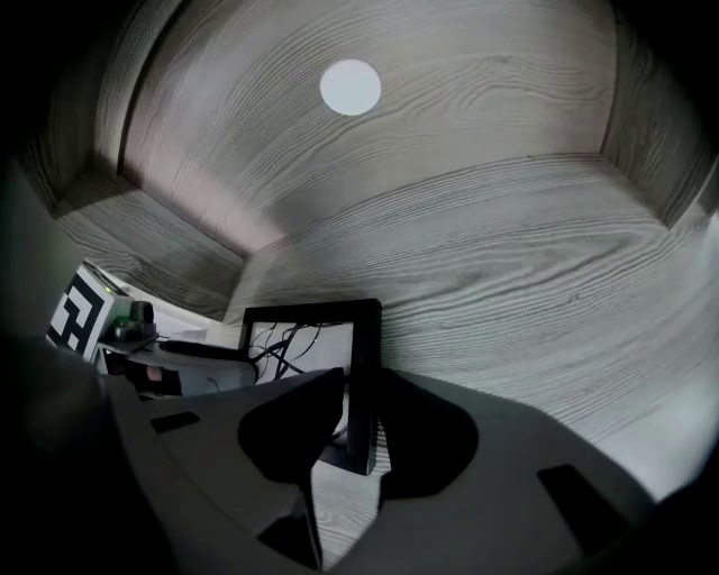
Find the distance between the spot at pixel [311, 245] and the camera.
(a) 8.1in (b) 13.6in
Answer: (a) 8.1in
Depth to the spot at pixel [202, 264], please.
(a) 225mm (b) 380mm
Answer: (a) 225mm
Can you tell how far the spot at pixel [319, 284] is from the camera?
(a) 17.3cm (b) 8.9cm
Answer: (a) 17.3cm
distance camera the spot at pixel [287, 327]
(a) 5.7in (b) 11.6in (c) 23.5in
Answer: (a) 5.7in
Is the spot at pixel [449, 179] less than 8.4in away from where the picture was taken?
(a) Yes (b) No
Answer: (a) Yes
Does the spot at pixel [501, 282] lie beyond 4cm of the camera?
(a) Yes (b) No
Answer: (a) Yes
